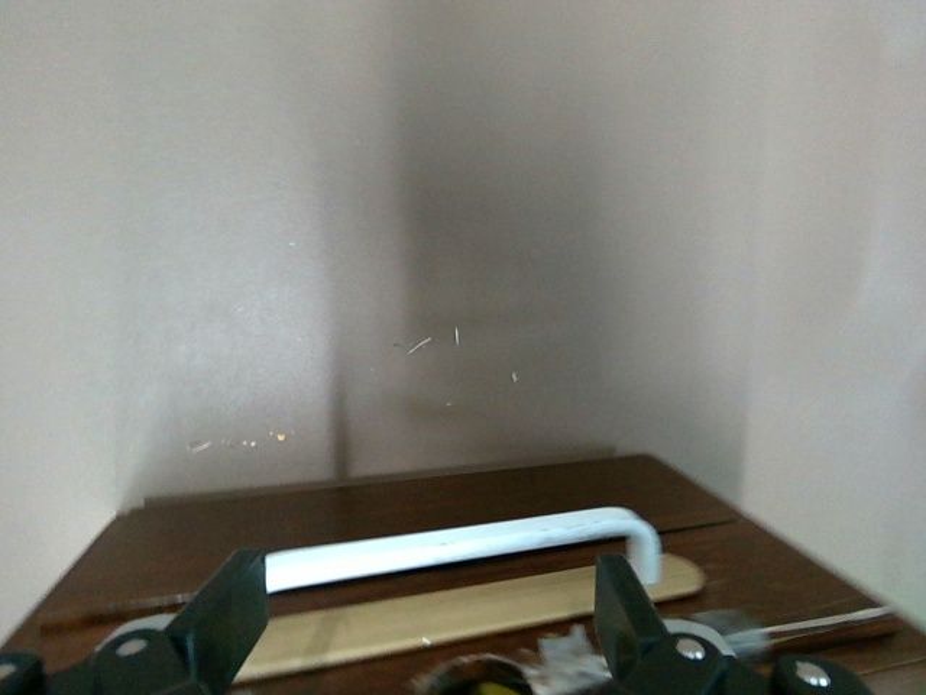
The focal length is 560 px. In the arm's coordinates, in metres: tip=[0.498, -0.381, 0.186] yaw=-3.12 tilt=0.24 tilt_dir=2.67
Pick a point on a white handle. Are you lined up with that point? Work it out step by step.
White handle: at (463, 543)
Going straight down, the gripper lands at: (386, 394)
Error right in the picture ≈ 0.019 m
Error up in the picture ≈ -0.026 m
Picture right, in the arm's axes = (cos(yaw), sin(yaw)) = (cos(-3.12), sin(-3.12)) = (-1.000, -0.022)
Picture up, in the arm's axes = (-sin(yaw), cos(yaw)) = (0.022, -1.000)
Move = error right * picture right + error up * picture up = 0.019 * (-1.000, -0.022) + (-0.026) * (0.022, -1.000) = (-0.020, 0.026) m
New position = tip + move = (0.498, -0.381) + (-0.020, 0.026) = (0.478, -0.355) m
Length of the move = sqrt((-0.020)^2 + 0.026^2) = 0.033 m
Lined up (within 0.02 m)? 0.033 >= 0.02, so no
